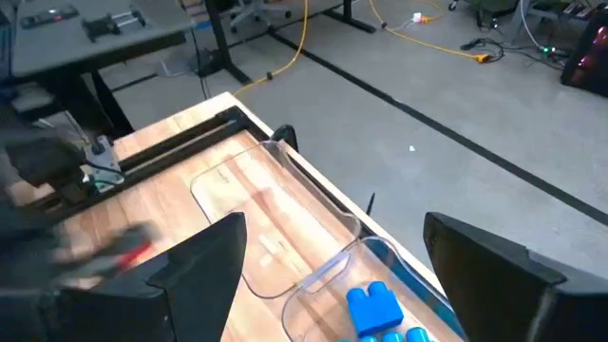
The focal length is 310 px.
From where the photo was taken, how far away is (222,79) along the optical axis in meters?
2.667

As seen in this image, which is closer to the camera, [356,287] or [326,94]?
[356,287]

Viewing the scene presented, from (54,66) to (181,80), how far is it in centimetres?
198.5

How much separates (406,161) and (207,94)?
1.619 metres

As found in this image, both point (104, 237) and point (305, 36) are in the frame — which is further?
point (305, 36)

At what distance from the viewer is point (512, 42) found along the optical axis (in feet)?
9.242

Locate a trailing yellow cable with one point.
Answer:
(434,46)

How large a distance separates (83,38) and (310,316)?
932 mm

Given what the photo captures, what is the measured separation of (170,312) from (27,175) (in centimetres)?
61.7

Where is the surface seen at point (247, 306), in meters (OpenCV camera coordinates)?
(-0.093, 0.201, 0.460)

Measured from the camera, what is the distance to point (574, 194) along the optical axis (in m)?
1.636

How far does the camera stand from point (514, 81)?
241.3 centimetres

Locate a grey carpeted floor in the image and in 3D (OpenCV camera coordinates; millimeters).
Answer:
(456,123), at (995, -325, 2091)

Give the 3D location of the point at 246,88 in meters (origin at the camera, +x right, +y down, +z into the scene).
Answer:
(-0.518, -0.682, 2.536)

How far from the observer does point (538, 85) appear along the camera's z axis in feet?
7.718

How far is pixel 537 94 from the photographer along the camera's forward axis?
7.473ft

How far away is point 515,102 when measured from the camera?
2.222 m

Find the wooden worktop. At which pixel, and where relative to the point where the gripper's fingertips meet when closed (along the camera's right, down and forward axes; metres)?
(180, 180), offset (-0.280, 0.000, 0.538)

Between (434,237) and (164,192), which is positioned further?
(164,192)

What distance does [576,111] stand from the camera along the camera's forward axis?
2109mm
